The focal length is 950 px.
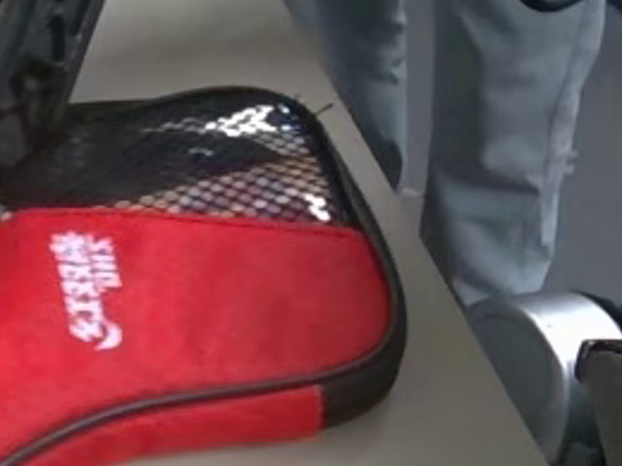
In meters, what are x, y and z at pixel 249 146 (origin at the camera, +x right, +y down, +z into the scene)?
(-0.018, -0.025, 0.278)

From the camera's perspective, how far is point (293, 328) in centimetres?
22.8

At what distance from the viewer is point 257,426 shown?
216 millimetres

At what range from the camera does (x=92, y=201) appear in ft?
0.836

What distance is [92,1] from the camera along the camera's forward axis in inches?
10.19

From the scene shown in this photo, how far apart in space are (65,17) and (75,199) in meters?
0.050

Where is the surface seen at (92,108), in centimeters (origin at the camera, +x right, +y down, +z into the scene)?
(-6.6, -3.7, 28.2)

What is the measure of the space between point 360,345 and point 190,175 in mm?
74

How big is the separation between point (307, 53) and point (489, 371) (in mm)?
144

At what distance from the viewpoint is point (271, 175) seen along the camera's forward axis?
0.890ft

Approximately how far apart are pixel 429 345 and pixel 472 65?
704 mm

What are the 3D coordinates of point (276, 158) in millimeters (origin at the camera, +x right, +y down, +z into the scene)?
(-10, -21, 277)

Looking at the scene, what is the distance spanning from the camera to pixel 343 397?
22.1 cm

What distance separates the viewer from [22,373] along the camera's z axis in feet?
0.679

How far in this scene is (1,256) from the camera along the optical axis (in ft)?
0.777

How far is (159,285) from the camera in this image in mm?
232

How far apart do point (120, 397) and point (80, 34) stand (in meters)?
0.109
